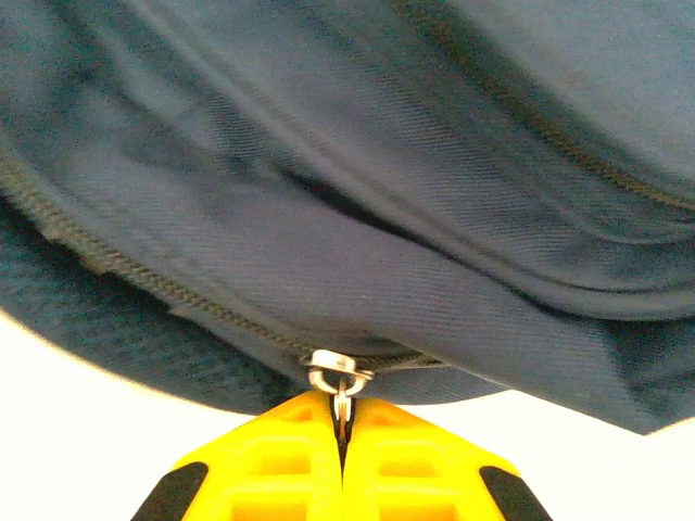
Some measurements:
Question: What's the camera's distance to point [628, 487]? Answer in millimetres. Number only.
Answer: 143

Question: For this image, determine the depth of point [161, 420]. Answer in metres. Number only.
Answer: 0.140

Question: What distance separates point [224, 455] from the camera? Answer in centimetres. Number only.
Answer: 6.6

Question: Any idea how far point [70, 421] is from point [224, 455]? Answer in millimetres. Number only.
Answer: 104

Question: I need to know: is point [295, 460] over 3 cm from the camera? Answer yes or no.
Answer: yes

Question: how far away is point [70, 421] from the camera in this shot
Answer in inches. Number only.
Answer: 5.5

